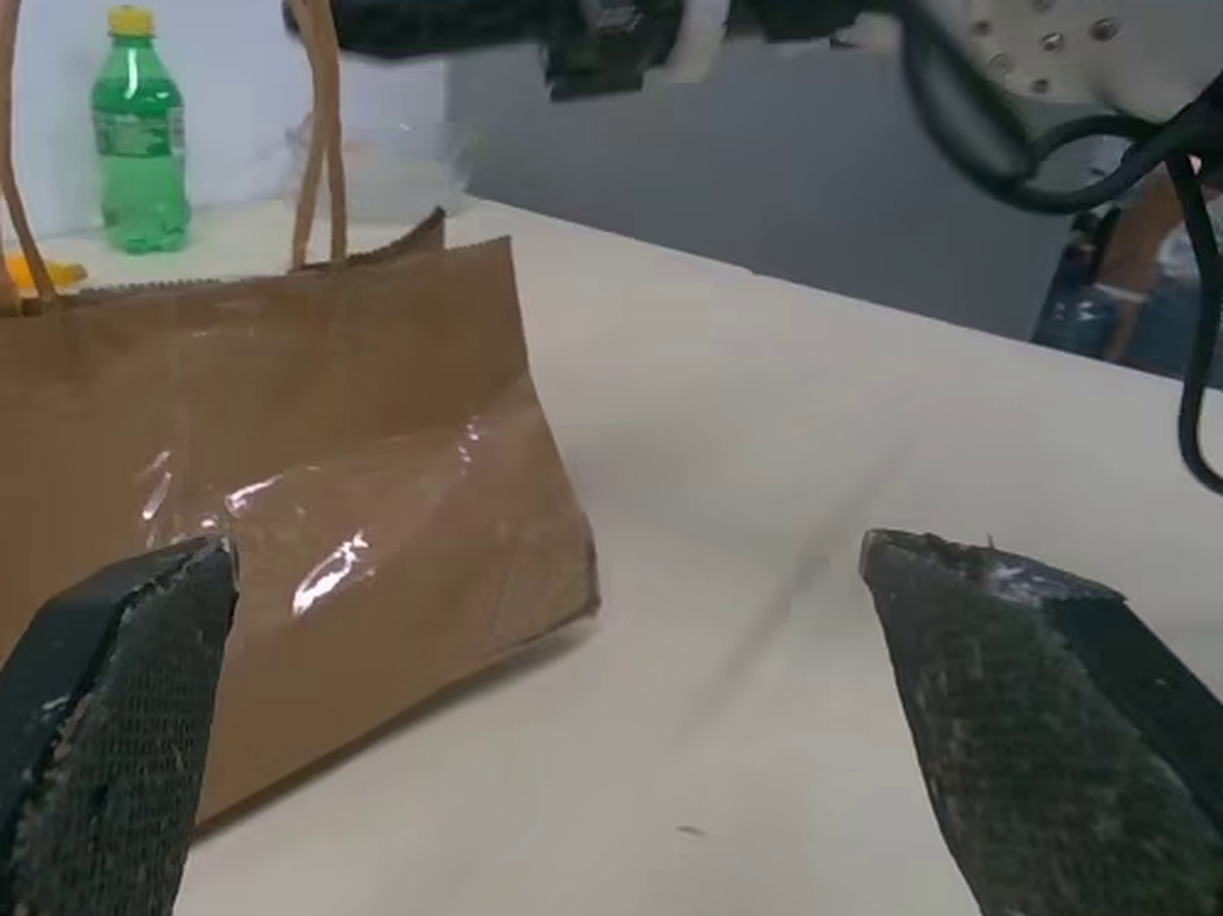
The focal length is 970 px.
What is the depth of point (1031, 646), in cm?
7.4
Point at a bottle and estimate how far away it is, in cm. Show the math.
Position in the image: (140, 113)
Edges: (130, 7), (147, 251)
Size in pixels = sqrt((147 - 130)^2 + (251 - 7)^2) = 245 px
True size: about 16.0 cm
Depth = focal length * true size / size in pixels = 970 * 16.0 / 245 = 63.3 cm
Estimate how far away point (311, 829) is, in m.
0.251
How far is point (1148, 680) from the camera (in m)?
0.067
